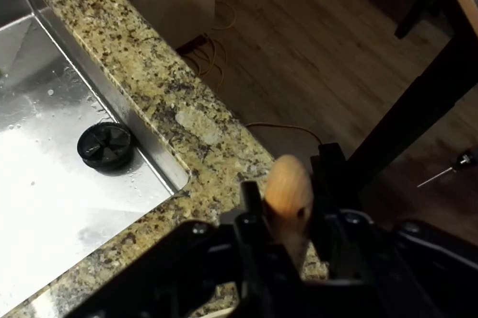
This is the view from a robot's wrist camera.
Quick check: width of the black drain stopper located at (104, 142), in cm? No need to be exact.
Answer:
8 centimeters
